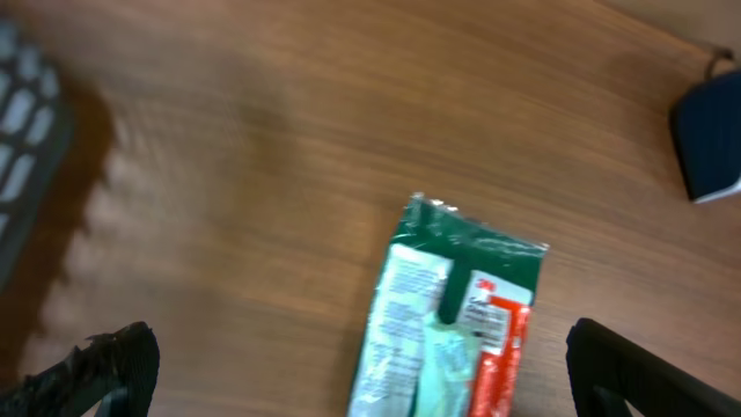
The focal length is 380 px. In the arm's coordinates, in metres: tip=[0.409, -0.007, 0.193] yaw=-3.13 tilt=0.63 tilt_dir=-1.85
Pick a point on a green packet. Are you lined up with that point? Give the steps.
Green packet: at (420, 351)
Spot straight below the gripper: (314, 289)
Offset right in the image ≈ 0.081 m
Offset up in the image ≈ -0.045 m
Image right, in the arm's axes = (cos(yaw), sin(yaw)) = (cos(-3.13), sin(-3.13)) = (-1.000, -0.012)
Image up, in the arm's axes = (-sin(yaw), cos(yaw)) = (0.012, -1.000)
Move = offset right × image right + offset up × image up = 0.081 × (-1.000, -0.012) + (-0.045) × (0.012, -1.000) = (-0.082, 0.044) m
New position = tip + move = (0.409, -0.007) + (-0.082, 0.044) = (0.327, 0.037) m
Distance to move = √((-0.082)² + 0.044²) = 0.093 m
Lined up (within 0.02 m)? 0.093 ≥ 0.02, so no
